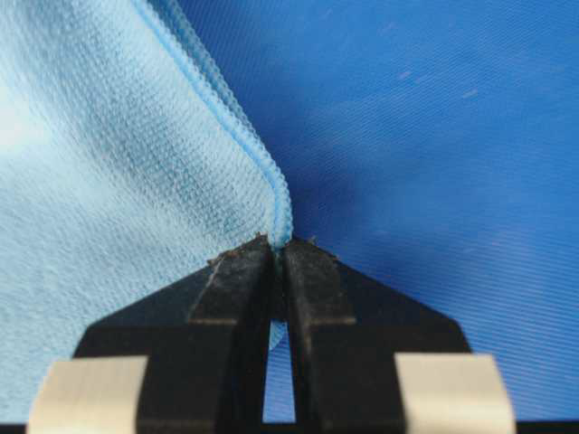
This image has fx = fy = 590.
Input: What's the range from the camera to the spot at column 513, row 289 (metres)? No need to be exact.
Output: 0.18 metres
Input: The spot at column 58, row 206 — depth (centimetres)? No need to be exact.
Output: 18 centimetres
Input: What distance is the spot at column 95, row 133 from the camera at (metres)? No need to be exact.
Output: 0.18 metres
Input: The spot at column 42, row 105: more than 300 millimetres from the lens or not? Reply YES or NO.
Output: NO
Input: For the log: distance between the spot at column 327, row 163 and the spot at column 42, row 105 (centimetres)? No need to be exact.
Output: 9 centimetres
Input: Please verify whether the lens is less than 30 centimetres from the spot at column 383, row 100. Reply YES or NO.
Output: YES
